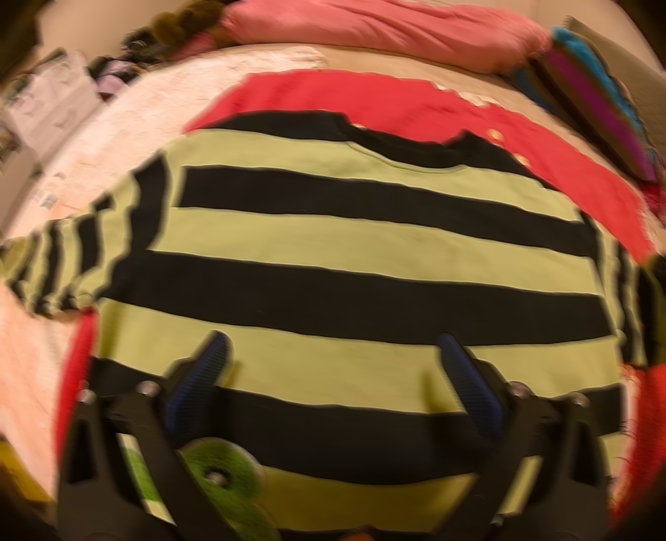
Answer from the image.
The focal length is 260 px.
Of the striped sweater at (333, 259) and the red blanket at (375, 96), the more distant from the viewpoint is the red blanket.
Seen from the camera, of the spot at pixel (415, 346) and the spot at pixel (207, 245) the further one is the spot at pixel (207, 245).
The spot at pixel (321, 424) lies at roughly 4.0 inches from the camera.
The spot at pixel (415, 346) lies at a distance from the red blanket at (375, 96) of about 11.3 inches.
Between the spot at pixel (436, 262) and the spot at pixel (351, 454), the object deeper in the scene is the spot at pixel (436, 262).
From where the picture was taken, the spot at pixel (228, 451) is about 3.7 inches away.
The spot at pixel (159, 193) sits 7.0 inches from the camera.
